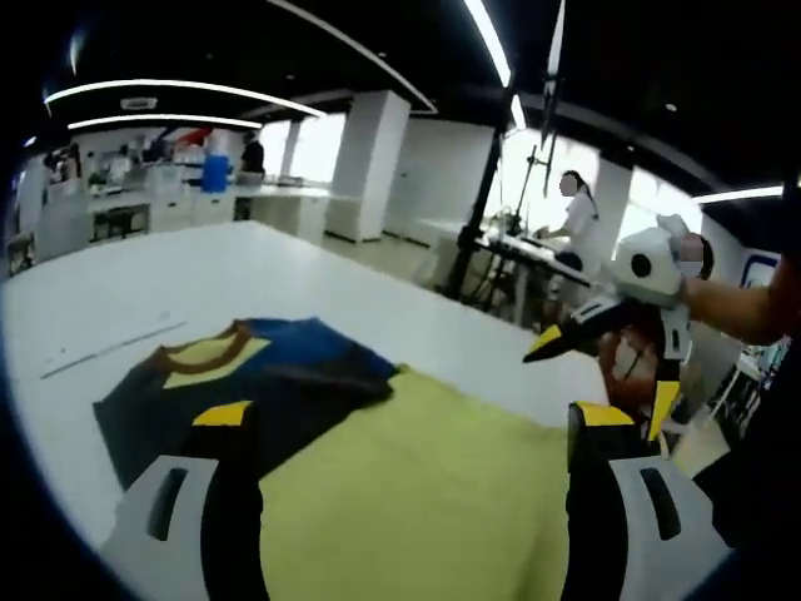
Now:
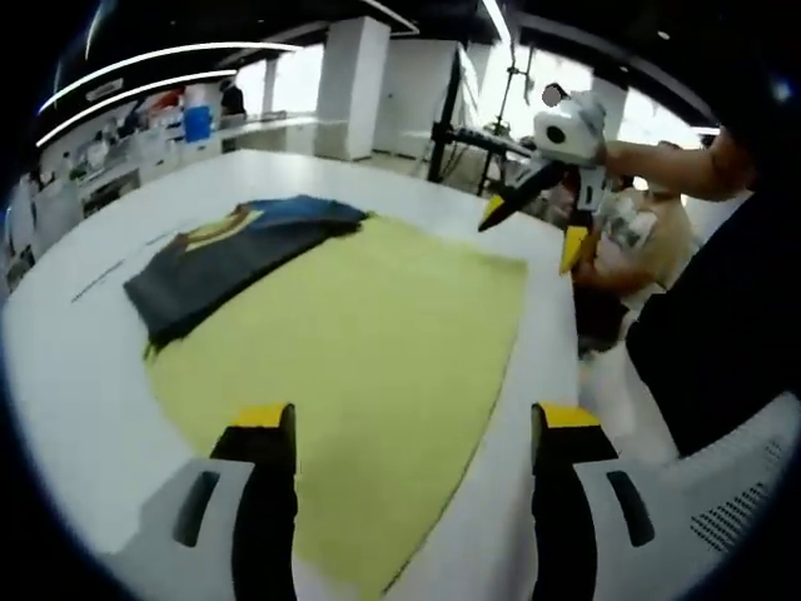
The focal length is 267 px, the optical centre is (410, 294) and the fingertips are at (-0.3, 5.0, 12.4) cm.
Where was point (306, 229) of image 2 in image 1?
[323, 393]
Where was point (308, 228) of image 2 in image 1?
[326, 392]
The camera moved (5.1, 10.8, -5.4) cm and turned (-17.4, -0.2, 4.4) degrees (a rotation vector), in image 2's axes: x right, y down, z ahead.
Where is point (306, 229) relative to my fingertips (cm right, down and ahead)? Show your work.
Match in image 1: (323, 393)
Lens distortion: too large to triangulate
Estimated depth ≈ 31.1 cm
Right of the camera ≈ -13.2 cm
Down from the camera ≈ -8.2 cm
Offset = (right, down, depth) − fingertips = (-13.2, -8.2, 31.1) − (-0.3, 5.0, 12.4) = (-12.9, -13.2, 18.7) cm
Between the fingers? no
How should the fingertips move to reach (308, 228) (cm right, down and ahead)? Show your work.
Match in image 1: (326, 392)
Lens distortion: too large to triangulate
Estimated depth ≈ 31.3 cm
Right of the camera ≈ -13.0 cm
Down from the camera ≈ -8.4 cm
Offset = (right, down, depth) − fingertips = (-13.0, -8.4, 31.3) − (-0.3, 5.0, 12.4) = (-12.7, -13.4, 18.9) cm
Between the fingers? no
